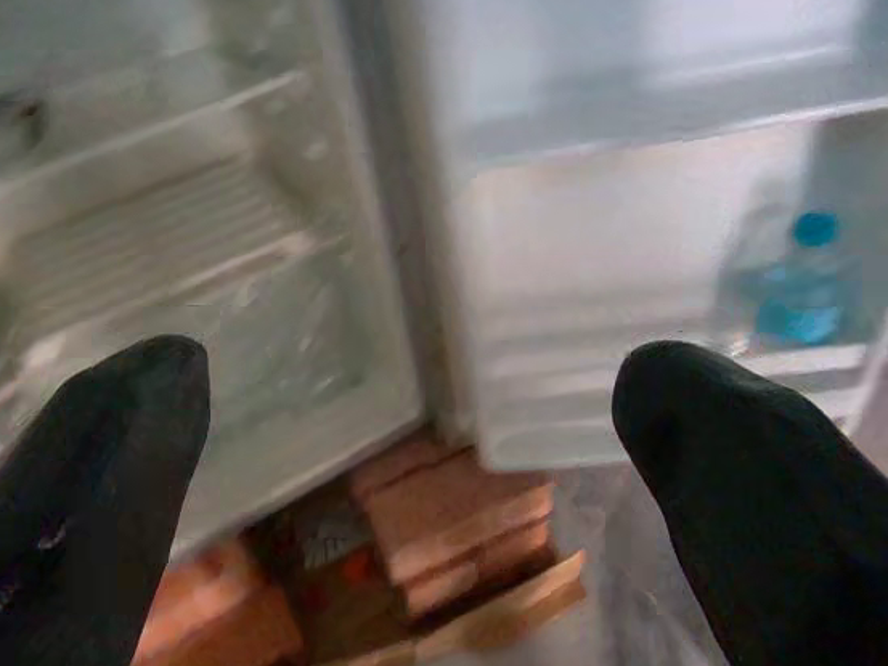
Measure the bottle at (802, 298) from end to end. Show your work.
True size: about 10.6 cm
Edge pixels: (802, 215), (802, 344)
Size in the image = 344 - 215 = 129 px
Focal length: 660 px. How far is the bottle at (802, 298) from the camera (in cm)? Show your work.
Depth = focal length * true size / size in the image = 660 * 10.6 / 129 = 54.2 cm
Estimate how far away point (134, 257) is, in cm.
68.0
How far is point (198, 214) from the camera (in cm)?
72.2
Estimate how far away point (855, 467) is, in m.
0.06
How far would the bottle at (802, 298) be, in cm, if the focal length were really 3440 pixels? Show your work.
Depth = focal length * true size / size in the image = 3440 * 10.6 / 129 = 282.7 cm
